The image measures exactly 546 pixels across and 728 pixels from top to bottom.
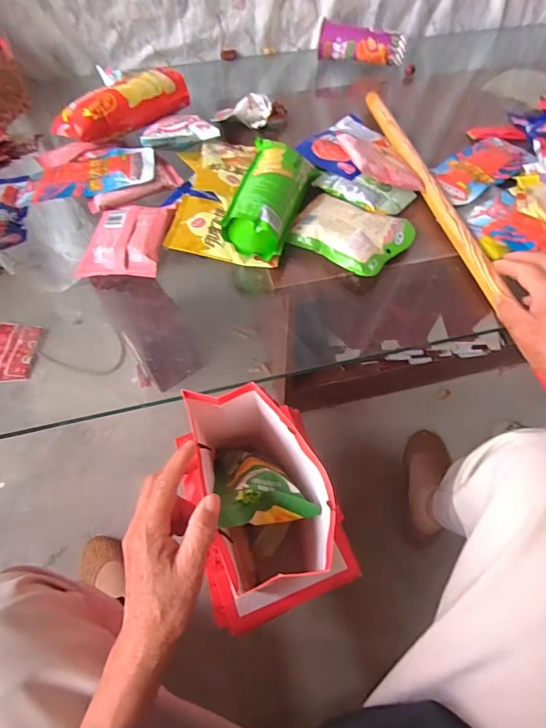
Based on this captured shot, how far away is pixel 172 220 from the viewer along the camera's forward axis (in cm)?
55.4

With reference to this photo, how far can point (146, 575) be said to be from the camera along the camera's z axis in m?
0.306

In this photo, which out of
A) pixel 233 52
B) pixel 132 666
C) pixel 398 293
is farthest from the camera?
pixel 398 293

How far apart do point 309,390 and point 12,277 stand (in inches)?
32.27

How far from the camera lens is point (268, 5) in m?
0.790

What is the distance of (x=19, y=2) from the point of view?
0.682m

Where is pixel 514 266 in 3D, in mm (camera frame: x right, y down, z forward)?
(244, -98, 406)

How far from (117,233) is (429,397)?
2.577 feet

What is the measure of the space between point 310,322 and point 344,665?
0.630 meters

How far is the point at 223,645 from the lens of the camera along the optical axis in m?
0.673

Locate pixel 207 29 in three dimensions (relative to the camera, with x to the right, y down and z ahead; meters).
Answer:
(-0.131, -0.663, 0.798)

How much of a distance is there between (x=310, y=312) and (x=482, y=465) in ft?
1.487

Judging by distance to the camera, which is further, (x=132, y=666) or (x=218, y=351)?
(x=218, y=351)

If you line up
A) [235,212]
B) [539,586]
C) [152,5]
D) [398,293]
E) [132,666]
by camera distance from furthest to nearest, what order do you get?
[398,293] → [152,5] → [235,212] → [539,586] → [132,666]

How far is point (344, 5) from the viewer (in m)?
0.823

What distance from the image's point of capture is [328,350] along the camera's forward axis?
846mm

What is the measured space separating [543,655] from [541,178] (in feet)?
2.005

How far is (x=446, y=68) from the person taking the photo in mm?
959

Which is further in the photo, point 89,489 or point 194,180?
point 89,489

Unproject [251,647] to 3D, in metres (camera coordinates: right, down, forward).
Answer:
(-0.038, 0.484, 0.687)

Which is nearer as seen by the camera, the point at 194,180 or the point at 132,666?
the point at 132,666

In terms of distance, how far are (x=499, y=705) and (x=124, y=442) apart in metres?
0.816

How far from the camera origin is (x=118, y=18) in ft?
2.458
